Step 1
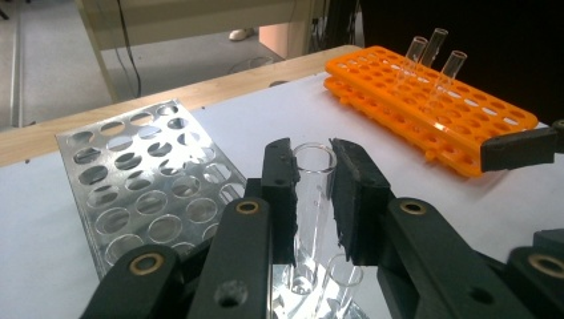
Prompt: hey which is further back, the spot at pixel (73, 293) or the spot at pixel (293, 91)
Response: The spot at pixel (293, 91).

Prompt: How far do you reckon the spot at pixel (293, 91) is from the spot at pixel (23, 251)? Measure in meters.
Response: 0.355 metres

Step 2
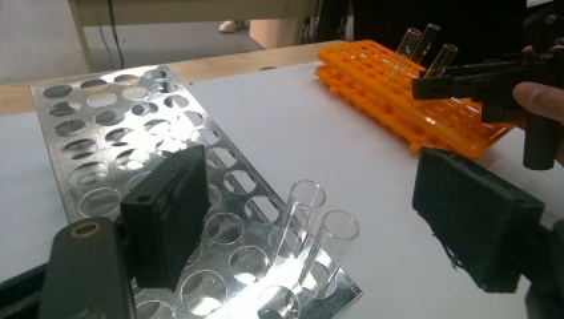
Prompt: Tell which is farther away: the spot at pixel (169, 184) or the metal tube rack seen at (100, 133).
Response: The metal tube rack seen at (100, 133) is deeper.

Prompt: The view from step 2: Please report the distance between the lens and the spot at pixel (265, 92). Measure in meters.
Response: 0.394 metres, roughly.

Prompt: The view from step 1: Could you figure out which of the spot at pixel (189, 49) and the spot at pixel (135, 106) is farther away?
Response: The spot at pixel (189, 49) is more distant.

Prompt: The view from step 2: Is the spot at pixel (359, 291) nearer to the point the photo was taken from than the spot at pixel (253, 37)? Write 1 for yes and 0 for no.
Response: 1

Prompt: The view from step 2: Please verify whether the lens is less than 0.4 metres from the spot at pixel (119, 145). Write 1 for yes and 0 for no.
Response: 1

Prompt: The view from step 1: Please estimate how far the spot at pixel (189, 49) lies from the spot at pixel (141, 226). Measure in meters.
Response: 2.284 metres

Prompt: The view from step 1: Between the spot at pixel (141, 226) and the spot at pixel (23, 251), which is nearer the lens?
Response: The spot at pixel (141, 226), I think.

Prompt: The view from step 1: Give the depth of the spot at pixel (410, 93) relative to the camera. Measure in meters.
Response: Depth: 0.358 metres.

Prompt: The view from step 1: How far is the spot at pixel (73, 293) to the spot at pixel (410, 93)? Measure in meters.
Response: Roughly 0.390 metres in a straight line.

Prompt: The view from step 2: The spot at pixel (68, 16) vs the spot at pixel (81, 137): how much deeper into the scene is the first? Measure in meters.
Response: Depth difference is 1.881 metres.

